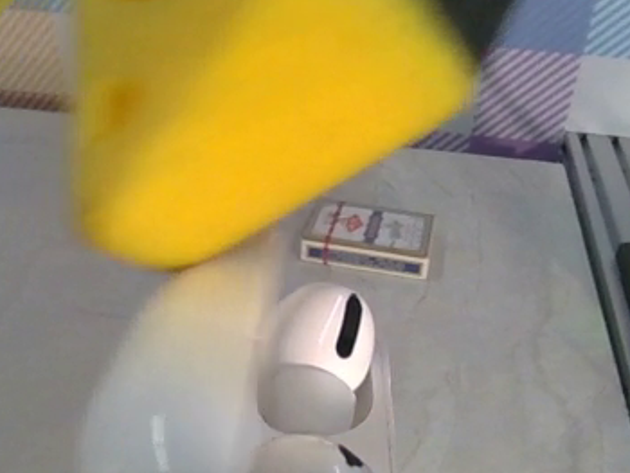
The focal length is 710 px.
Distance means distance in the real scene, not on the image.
[request] Measure the spot at (506, 310) to the spot at (483, 123), straight line. Answer in a sentence.
[reply] In the real scene, the spot at (506, 310) and the spot at (483, 123) are separated by 31.0 cm, point to point.
[request] Let me know the depth of the spot at (9, 356). Answer in a sentence.
[reply] The camera sees the spot at (9, 356) at a depth of 40.2 cm.
[request] Length of the straight line joining the spot at (99, 364) and the spot at (58, 184)? Answer in a sentence.
[reply] A straight line from the spot at (99, 364) to the spot at (58, 184) would be 23.2 cm long.
[request] Need depth of the spot at (58, 184) from the camera. Answer in a sentence.
[reply] The picture puts the spot at (58, 184) at a depth of 58.2 cm.
[request] The spot at (483, 123): how much farther than the spot at (348, 76)? Answer in a sentence.
[reply] The depth gap between the spot at (348, 76) and the farther spot at (483, 123) is 66.2 cm.
